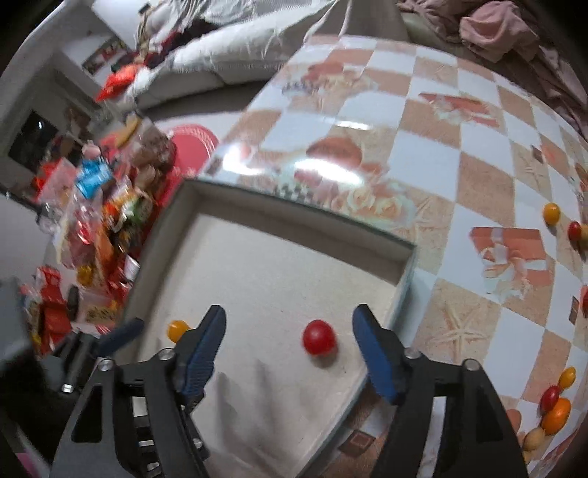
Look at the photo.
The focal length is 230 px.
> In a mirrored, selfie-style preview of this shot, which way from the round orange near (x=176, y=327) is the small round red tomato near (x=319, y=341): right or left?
left
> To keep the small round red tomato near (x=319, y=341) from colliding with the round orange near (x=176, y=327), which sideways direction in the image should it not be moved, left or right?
left
